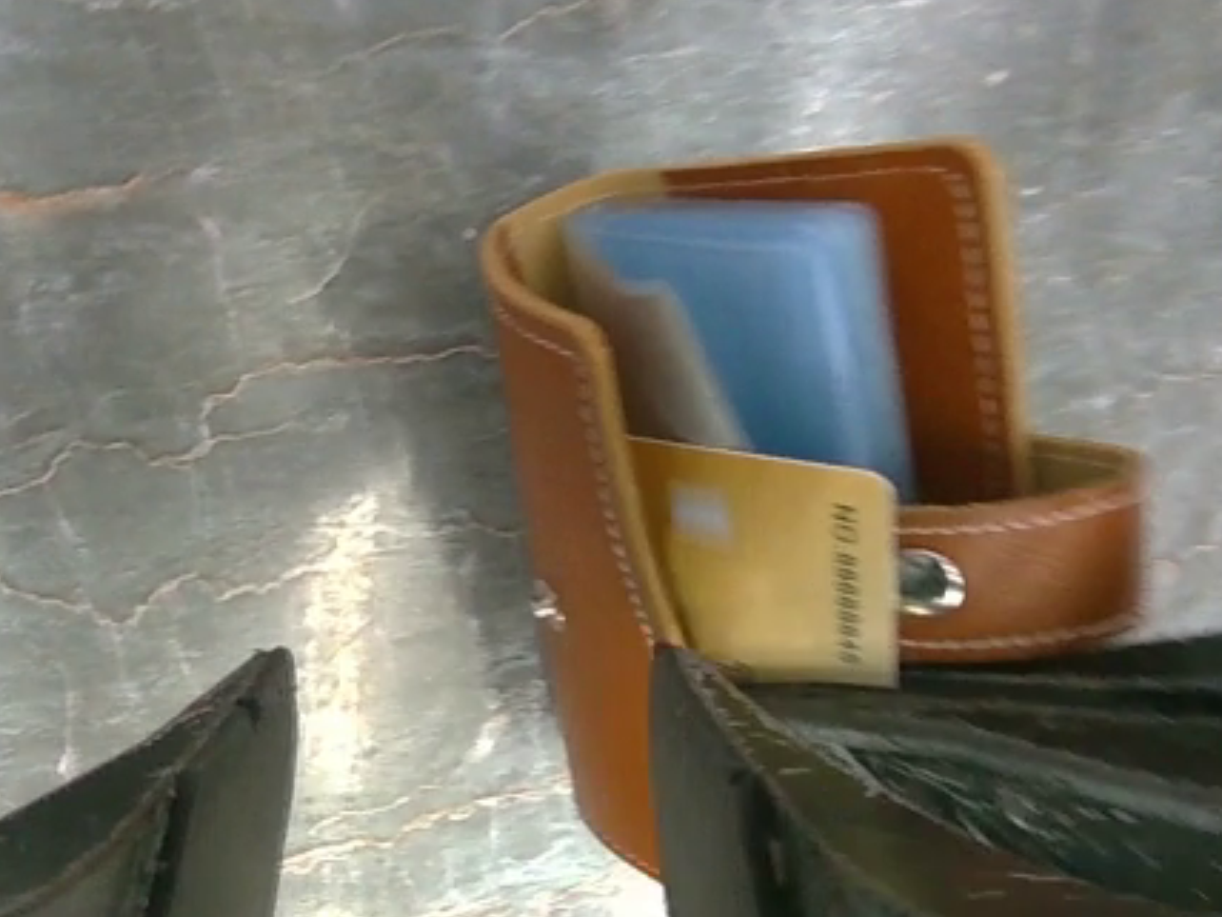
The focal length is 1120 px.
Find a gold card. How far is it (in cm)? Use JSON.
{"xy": [772, 547], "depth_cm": 15.1}
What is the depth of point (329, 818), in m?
0.212
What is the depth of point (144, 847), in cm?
8.6
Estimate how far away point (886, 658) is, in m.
0.150
